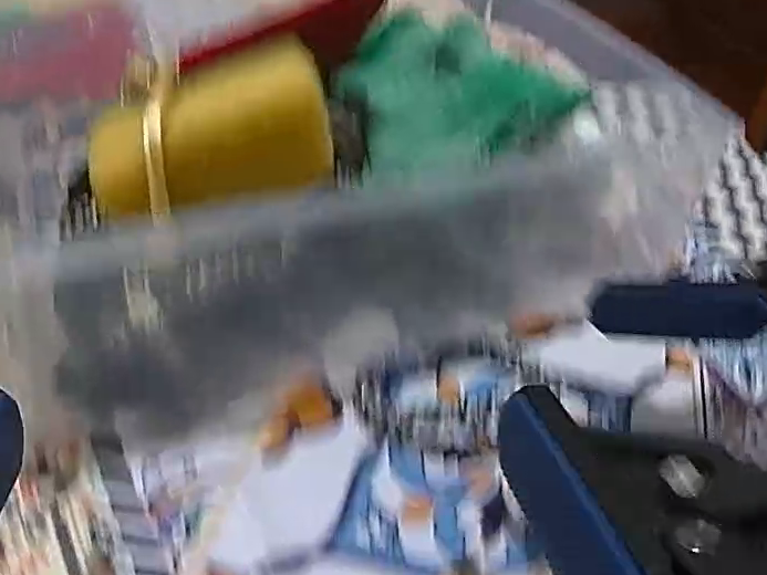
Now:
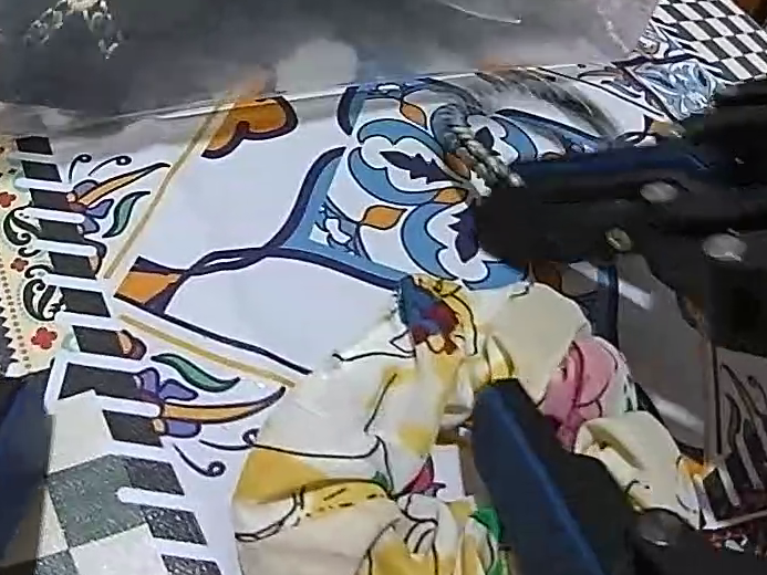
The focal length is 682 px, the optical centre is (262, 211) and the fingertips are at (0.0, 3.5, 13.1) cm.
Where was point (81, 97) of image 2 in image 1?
[147, 397]
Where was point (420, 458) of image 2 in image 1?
out of view
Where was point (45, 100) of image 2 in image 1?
[114, 398]
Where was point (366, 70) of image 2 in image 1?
[405, 339]
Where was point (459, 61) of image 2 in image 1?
[492, 315]
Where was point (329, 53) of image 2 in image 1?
[370, 321]
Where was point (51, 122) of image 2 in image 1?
[121, 418]
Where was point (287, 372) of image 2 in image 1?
out of view
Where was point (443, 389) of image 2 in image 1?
out of view
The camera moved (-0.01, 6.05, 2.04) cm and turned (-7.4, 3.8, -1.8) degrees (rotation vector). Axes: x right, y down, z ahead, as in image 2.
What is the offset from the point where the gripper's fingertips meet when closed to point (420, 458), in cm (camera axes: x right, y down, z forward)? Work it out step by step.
Match in image 1: out of view, so can't triangulate
Depth ≈ 11.2 cm
Right of the camera ≈ 2.8 cm
Down from the camera ≈ 4.3 cm
Offset = (right, down, depth) - fingertips = (2.8, 4.3, 11.2) - (0.0, 3.5, 13.1) = (2.8, 0.8, -1.9) cm
Would closing now pinch that exact spot? maybe
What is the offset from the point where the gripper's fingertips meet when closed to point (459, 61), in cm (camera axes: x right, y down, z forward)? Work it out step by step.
Match in image 1: (492, 315)
Lens distortion: too large to triangulate
Depth ≈ 20.9 cm
Right of the camera ≈ 6.3 cm
Down from the camera ≈ -4.8 cm
Offset = (right, down, depth) - fingertips = (6.3, -4.8, 20.9) - (0.0, 3.5, 13.1) = (6.3, -8.3, 7.8) cm
Would closing now pinch that exact spot? no
